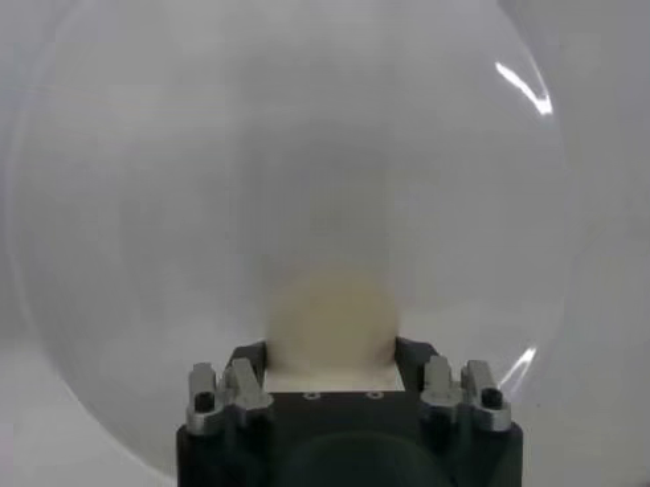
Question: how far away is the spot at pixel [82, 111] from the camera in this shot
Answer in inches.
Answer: 8.3 inches

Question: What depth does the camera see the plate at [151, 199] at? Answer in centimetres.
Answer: 22.7 centimetres

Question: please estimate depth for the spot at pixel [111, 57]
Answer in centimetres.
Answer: 21.1 centimetres

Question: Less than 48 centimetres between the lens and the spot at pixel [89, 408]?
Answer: Yes

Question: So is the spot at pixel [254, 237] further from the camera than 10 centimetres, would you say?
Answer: Yes

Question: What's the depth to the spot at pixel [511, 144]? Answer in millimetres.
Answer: 281 millimetres

